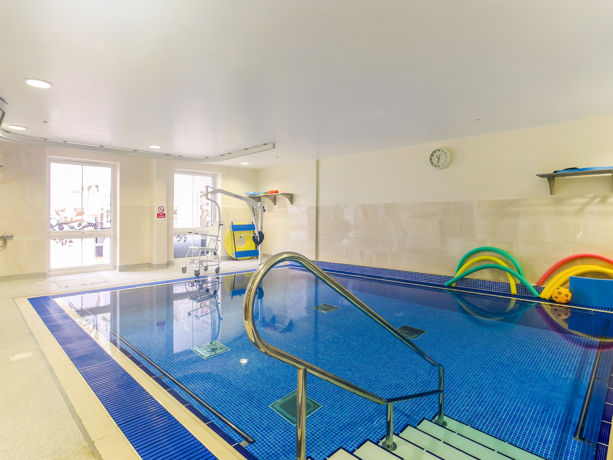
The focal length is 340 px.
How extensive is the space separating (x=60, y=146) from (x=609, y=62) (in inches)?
298

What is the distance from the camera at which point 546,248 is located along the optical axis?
4.81m

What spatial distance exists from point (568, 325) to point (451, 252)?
218cm

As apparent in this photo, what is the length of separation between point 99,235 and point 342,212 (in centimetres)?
516

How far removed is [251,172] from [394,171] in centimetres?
436

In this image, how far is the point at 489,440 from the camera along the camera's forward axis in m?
1.83

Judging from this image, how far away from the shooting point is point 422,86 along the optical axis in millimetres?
3347

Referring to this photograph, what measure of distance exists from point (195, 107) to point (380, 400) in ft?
12.2

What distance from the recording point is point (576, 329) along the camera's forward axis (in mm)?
3615

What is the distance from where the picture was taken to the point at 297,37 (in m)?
2.42

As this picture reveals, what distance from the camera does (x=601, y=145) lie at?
4.35 metres

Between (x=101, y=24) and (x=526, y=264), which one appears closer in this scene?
(x=101, y=24)

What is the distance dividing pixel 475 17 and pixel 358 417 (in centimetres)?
263

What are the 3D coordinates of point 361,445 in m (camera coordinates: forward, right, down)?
(1.79, 0.29, 1.14)

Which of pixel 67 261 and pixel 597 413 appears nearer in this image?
pixel 597 413

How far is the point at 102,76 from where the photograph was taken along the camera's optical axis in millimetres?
3077

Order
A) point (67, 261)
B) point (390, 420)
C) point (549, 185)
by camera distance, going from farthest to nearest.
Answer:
point (67, 261)
point (549, 185)
point (390, 420)

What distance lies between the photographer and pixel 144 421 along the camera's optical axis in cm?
194

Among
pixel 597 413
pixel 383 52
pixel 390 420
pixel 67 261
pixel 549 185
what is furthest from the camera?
pixel 67 261

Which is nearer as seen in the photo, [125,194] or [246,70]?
[246,70]

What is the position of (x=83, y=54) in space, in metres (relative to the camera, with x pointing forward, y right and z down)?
(2.66, -1.76, -1.38)

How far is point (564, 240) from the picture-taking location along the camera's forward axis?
465cm

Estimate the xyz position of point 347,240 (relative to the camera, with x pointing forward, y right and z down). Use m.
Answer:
(7.36, 0.89, 0.24)
